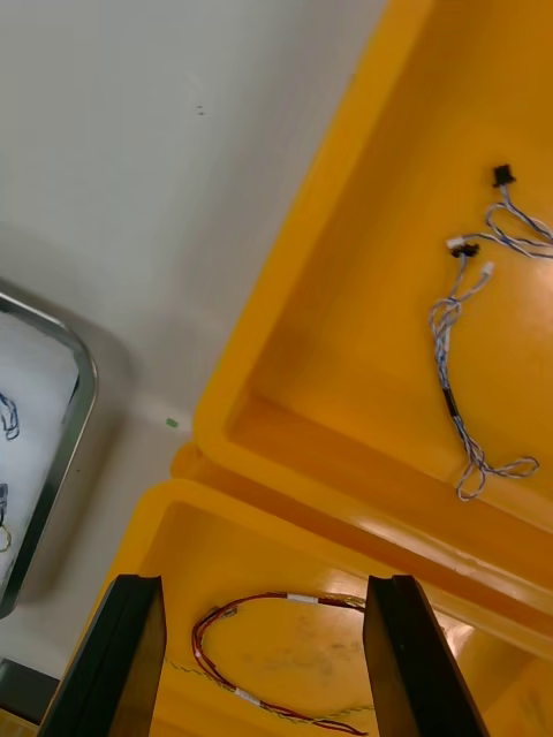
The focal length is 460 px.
what depth is the spot at (101,46) at
Use a full sentence.
=> The picture puts the spot at (101,46) at a depth of 24.0 cm.
Can you estimate how far the spot at (224,282) is from the spot at (332,316)? Use a full sentence.
=> Measured in 3D, the distance from the spot at (332,316) to the spot at (224,282) is 6.8 cm.
From the camera, how far is the spot at (407,189)? Use a full sentence.
=> The spot at (407,189) appears at a camera distance of 24.8 cm.
Quick sanity check: the spot at (333,389) more than 50 cm out from the camera? Write 1 for yes and 0 for no.
=> 0
What depth would a depth sensor at the camera report for the spot at (499,196)? Use a full sentence.
=> From where the picture was taken, the spot at (499,196) is about 24.5 cm away.
